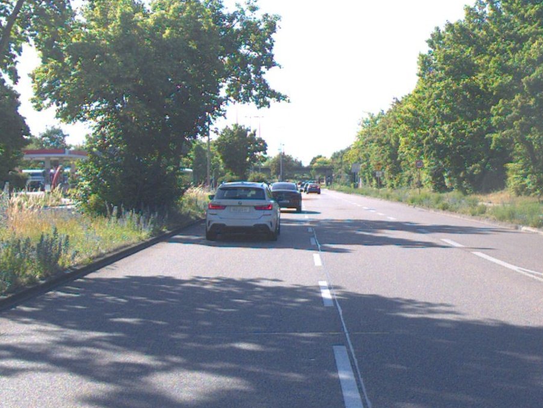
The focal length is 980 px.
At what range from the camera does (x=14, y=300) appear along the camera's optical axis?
39.9 ft

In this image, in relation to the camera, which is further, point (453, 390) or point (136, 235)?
point (136, 235)

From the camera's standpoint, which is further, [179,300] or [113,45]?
[113,45]

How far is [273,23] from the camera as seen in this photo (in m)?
43.7

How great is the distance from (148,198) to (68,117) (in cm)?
343

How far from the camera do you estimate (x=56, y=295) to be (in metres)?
13.2

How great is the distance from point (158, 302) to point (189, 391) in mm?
5366

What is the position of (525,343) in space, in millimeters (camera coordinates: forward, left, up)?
(9206, -2421, -1282)

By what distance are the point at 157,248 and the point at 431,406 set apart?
15.6m

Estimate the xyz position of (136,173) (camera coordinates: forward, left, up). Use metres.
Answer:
(32.37, 4.30, 0.93)

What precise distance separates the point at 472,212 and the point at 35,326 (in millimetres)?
34423

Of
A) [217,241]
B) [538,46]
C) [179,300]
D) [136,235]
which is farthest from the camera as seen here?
[538,46]

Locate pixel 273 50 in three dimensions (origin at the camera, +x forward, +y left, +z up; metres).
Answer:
(45.84, -0.10, 6.81)

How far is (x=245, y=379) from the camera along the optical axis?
7.68 metres

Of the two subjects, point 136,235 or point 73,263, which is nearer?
point 73,263

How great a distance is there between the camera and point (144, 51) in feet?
102

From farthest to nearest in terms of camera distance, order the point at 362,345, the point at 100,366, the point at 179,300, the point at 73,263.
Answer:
the point at 73,263, the point at 179,300, the point at 362,345, the point at 100,366

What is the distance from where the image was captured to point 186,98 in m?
34.5

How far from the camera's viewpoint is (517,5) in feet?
162

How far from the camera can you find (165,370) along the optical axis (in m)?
8.17

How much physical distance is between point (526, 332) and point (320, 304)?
10.1 feet

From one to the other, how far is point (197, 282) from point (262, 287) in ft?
4.19

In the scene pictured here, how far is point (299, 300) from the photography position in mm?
12657
